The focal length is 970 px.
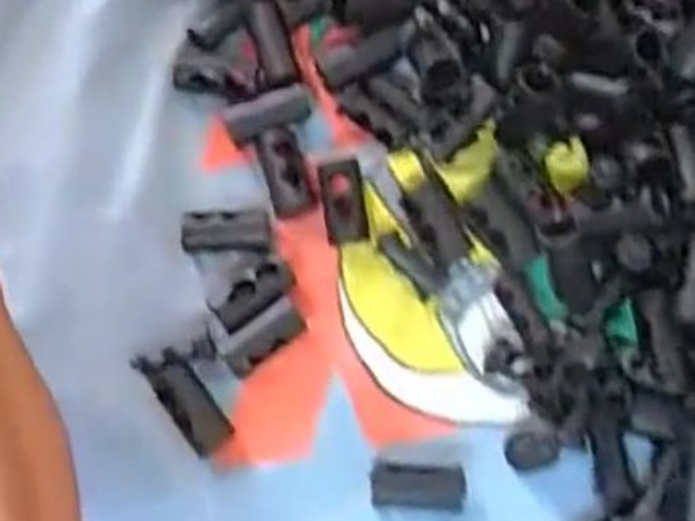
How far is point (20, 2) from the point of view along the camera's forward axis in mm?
205

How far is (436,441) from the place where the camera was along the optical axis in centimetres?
19.8

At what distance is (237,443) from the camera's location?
19.5cm

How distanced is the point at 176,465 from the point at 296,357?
32mm

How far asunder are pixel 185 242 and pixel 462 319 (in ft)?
0.196

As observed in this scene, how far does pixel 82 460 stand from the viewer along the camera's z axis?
0.621 ft

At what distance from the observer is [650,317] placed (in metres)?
0.199

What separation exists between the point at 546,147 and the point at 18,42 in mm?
116

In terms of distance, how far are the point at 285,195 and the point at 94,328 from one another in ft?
0.158

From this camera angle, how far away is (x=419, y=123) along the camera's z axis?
0.668 ft

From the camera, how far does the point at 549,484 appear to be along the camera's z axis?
0.199m

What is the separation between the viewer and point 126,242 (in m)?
0.200

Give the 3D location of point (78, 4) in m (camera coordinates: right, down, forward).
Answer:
(-0.059, -0.056, 0.207)

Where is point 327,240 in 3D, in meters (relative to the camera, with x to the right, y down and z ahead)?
(-0.004, -0.004, 0.204)

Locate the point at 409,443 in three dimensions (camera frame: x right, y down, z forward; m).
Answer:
(0.012, 0.037, 0.198)

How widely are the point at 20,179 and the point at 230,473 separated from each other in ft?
0.247

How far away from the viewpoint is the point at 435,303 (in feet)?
0.668

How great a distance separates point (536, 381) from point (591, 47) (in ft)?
0.223
